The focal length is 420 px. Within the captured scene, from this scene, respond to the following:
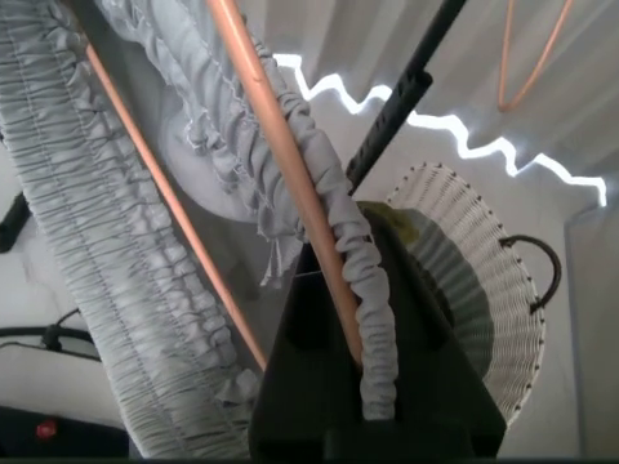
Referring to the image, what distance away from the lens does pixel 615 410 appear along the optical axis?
43.36 inches

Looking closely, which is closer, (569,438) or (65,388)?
(65,388)

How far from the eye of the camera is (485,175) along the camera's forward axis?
145.7 centimetres

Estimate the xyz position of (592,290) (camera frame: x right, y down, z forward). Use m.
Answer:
(0.897, 0.185, 1.296)

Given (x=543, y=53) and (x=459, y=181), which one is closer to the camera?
(x=459, y=181)

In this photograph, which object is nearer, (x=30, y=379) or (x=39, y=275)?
(x=30, y=379)

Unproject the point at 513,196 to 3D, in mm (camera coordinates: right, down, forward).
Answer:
(721, -125, 1454)

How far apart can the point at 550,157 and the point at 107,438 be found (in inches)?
60.49

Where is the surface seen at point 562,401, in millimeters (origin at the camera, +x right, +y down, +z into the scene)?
(745, 498, 1203)

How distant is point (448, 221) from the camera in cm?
93.1

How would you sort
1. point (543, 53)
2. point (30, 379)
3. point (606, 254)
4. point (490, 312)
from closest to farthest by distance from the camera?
point (30, 379) < point (490, 312) < point (543, 53) < point (606, 254)

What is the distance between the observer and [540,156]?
1451 mm

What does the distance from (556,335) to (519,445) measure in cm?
36.1

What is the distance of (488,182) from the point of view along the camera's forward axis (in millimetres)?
1451

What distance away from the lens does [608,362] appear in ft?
3.827

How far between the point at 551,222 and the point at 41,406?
1551mm

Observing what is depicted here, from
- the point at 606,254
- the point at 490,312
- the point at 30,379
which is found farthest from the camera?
the point at 606,254

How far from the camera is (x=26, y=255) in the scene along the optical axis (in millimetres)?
1033

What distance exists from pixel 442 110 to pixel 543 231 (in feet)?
1.818

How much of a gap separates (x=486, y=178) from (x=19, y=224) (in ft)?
4.651

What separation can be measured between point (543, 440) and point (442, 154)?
925 mm

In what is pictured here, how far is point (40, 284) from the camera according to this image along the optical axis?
1016 millimetres

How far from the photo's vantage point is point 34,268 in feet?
3.368
